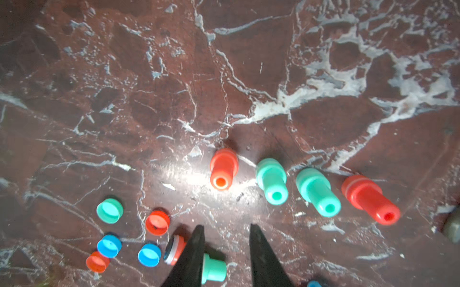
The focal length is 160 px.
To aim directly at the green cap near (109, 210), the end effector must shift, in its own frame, down.
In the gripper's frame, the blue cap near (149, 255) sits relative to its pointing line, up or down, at 0.123 m down.
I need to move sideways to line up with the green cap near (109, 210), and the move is 0.136 m to the left.
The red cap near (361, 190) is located 0.128 m from the end effector's fingertips.
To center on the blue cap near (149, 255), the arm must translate left.
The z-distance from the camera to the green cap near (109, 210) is 0.185 m.
